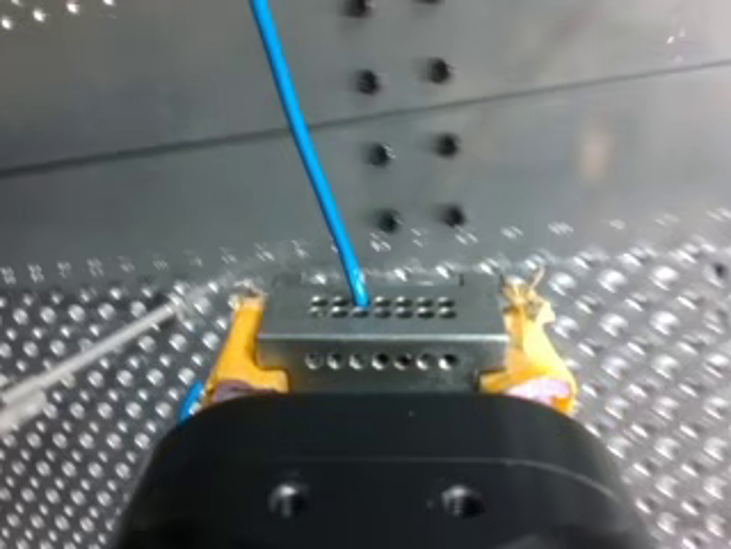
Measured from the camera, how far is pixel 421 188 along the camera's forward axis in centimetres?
32.1

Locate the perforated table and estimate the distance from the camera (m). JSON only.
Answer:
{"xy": [695, 376], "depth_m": 0.305}

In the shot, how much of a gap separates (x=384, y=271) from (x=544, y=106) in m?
0.106

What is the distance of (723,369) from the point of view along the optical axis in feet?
0.987

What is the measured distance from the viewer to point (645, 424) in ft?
1.044

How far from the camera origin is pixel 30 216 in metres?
0.398

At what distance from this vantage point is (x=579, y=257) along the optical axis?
1.007 ft

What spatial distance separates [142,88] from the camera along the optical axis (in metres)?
0.353

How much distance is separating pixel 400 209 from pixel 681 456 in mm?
176

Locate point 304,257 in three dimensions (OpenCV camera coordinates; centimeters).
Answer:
(-3.1, -0.9, 35.0)

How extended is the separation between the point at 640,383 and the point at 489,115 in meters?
0.140

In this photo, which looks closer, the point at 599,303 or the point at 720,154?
the point at 720,154

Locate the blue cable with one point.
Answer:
(307, 154)

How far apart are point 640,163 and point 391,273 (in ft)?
0.404

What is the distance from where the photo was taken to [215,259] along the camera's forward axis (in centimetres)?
36.7

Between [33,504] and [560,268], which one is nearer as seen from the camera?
[560,268]

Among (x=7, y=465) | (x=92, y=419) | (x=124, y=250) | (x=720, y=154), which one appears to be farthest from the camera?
(x=7, y=465)

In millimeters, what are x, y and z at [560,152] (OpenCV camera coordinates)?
(84, -53, 297)

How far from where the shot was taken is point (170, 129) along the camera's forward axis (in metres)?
0.354
